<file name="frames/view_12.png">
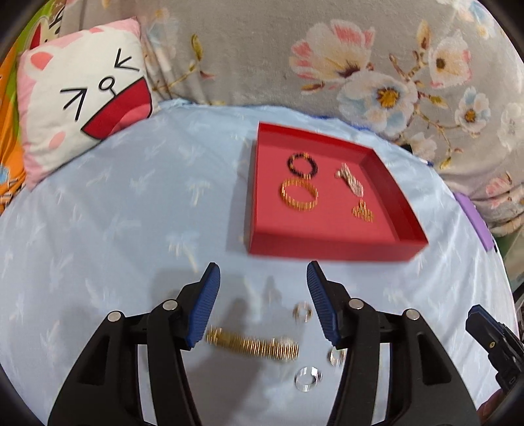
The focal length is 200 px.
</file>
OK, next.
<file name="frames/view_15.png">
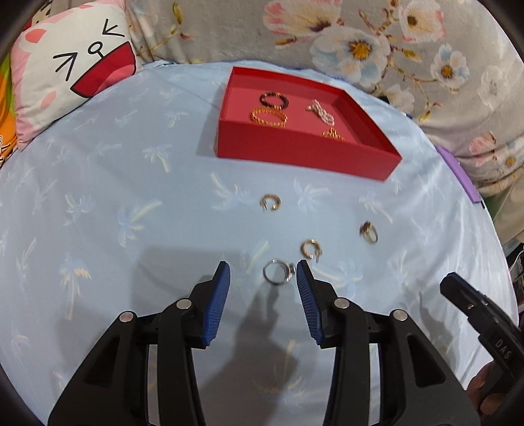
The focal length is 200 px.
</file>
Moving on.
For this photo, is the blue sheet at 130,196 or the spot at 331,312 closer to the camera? The spot at 331,312.
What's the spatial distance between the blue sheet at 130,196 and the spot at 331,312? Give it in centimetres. About 18.7cm.
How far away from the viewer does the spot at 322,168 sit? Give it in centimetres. About 23.6cm.
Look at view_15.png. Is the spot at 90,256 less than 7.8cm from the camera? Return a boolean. False
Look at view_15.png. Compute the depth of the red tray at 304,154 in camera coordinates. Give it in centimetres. About 21.7cm.
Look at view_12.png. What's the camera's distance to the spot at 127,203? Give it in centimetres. About 22.4cm.
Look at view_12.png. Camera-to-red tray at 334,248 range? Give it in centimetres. About 19.9cm.
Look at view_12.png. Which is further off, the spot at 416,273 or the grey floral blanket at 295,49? The grey floral blanket at 295,49.
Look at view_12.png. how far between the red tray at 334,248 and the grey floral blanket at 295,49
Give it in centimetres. About 41.6cm.
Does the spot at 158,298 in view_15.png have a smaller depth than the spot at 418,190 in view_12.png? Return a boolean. True
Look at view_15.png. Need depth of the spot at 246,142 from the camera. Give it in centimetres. About 20.1cm.
